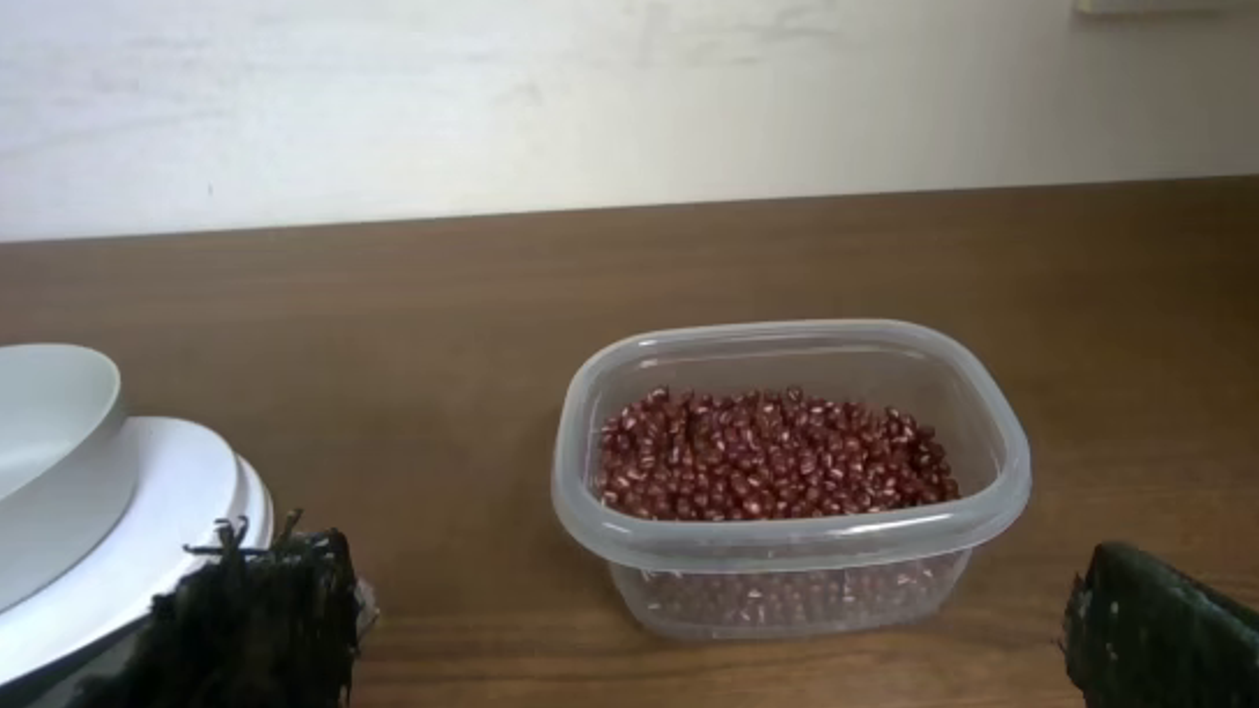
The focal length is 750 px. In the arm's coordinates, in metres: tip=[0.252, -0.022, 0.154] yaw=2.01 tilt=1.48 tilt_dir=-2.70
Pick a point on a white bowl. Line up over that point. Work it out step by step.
White bowl: pixel (65, 473)
Spot straight below the gripper: below the picture
Error right in the picture ≈ -0.221 m
Error up in the picture ≈ 0.116 m
Picture right, in the arm's axes = (cos(yaw), sin(yaw)) = (cos(2.01), sin(2.01)) = (-0.425, 0.905)
Picture up, in the arm's axes = (-sin(yaw), cos(yaw)) = (-0.905, -0.425)
Move = error right * picture right + error up * picture up = -0.221 * (-0.425, 0.905) + 0.116 * (-0.905, -0.425) = (-0.011, -0.249) m
New position = tip + move = (0.252, -0.022) + (-0.011, -0.249) = (0.241, -0.271) m
Distance to move = sqrt((-0.011)^2 + (-0.249)^2) = 0.249 m
Lined up already (within 0.02 m)? 0.249 >= 0.02, so no
